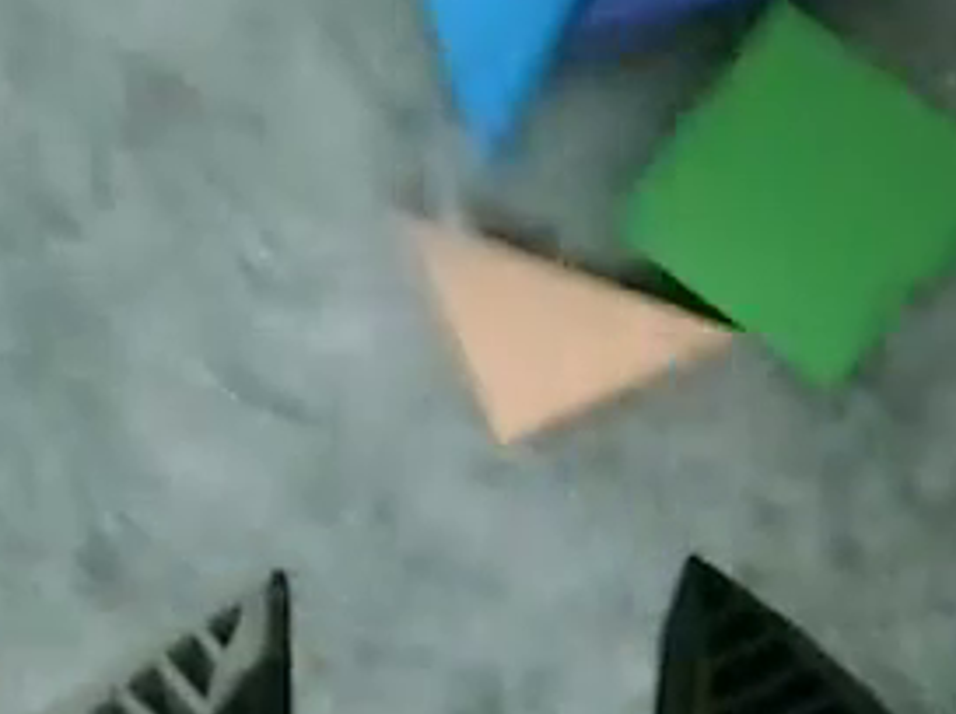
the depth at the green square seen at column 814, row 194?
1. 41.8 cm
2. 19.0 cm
2
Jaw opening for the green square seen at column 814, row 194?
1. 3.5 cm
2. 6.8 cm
1
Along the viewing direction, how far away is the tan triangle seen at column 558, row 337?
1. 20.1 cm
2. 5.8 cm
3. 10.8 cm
1
